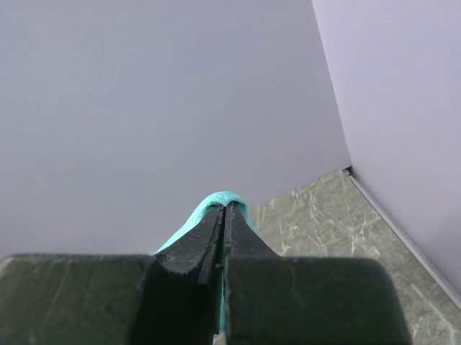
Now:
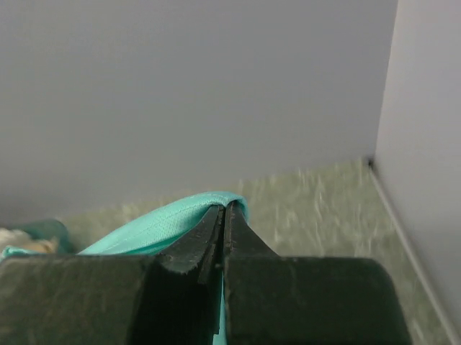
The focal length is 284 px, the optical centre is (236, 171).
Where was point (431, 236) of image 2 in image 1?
[406, 211]
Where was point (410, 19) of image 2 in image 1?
[335, 55]
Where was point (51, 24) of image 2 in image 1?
[79, 112]
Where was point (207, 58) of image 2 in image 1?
[196, 113]
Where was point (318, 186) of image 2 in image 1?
[310, 199]
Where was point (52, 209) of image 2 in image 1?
hidden
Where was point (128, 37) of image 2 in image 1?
[135, 110]
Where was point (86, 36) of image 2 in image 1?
[104, 116]
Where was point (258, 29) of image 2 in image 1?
[230, 84]
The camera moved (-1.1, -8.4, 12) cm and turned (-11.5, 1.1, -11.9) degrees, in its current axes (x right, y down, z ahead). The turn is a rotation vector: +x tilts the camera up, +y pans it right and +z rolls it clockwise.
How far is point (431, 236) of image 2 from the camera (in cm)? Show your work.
In image 1: (406, 211)
Lens distortion: small
Without the rotation = (406, 211) rotated by (11.5, -1.1, 11.9) degrees = (390, 187)
Parallax in y = 187 − 236 = -49 px
Pixels from centre = 187 − 171 = 16 px
Depth = (focal length × move down − pixels from centre × move ahead) ÷ parallax = (284 × (-8.4) − 16 × 12) ÷ (-49) = (-2385.6 − 192) ÷ (-49) = -2577.6 ÷ (-49) = 52.6 cm
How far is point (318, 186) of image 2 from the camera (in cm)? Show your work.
In image 1: (310, 199)
Lens distortion: small
Without the rotation = (310, 199) rotated by (11.5, -1.1, 11.9) degrees = (302, 156)
Parallax in y = 156 − 186 = -30 px
Pixels from centre = 156 − 171 = -15 px
Depth = (focal length × move down − pixels from centre × move ahead) ÷ parallax = (284 × (-8.4) − (-15) × 12) ÷ (-30) = (-2385.6 − (-180)) ÷ (-30) = -2205.6 ÷ (-30) = 73.5 cm
